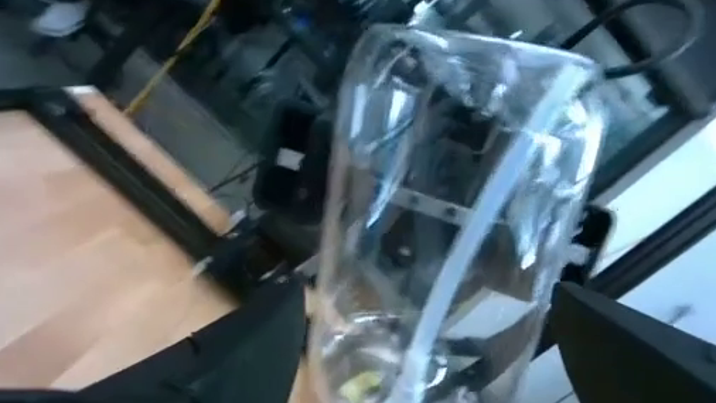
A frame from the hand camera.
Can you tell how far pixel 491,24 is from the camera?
approximately 319.3 centimetres
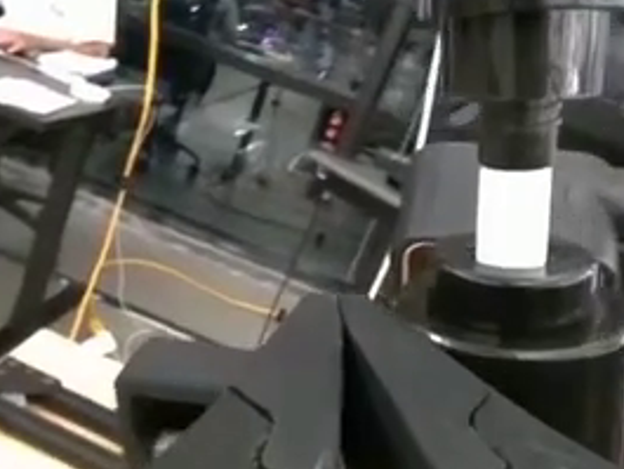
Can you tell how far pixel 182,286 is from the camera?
approximately 304.5 centimetres
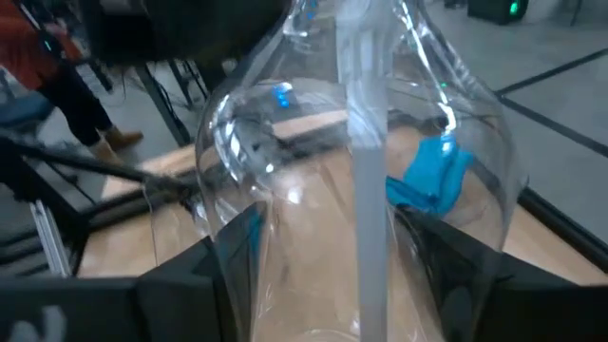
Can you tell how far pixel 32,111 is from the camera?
approximately 256.4 centimetres
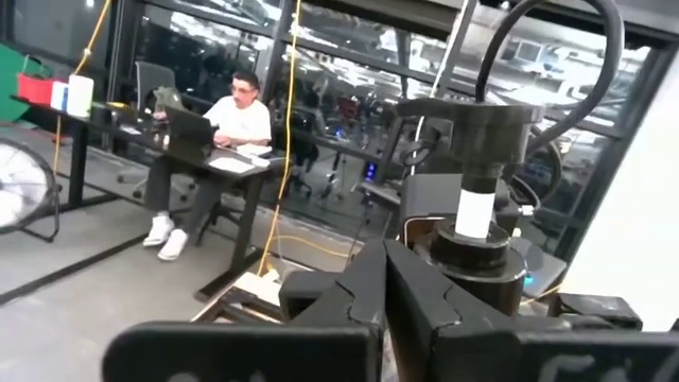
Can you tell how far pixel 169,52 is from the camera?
approximately 352.3 centimetres
